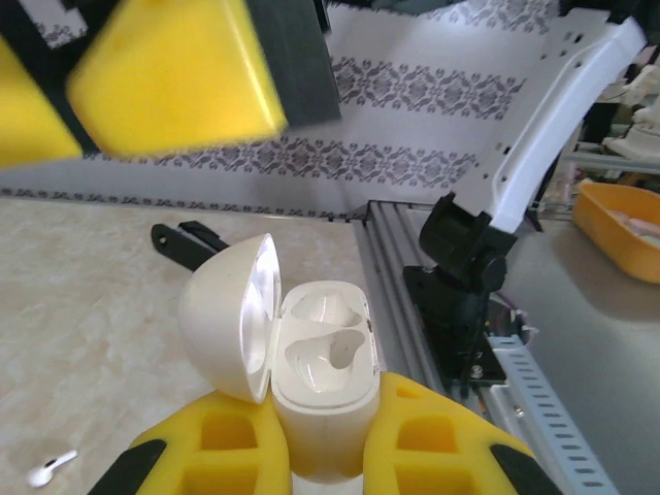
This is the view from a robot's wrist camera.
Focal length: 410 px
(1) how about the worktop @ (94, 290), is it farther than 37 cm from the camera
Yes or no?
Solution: yes
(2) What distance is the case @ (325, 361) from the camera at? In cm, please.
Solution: 7.9 cm
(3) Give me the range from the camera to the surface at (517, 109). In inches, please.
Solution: 14.7 in
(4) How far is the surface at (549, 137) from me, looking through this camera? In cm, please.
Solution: 35.5 cm
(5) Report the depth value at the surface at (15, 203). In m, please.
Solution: 0.607 m
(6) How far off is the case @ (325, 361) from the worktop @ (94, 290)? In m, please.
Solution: 0.473 m
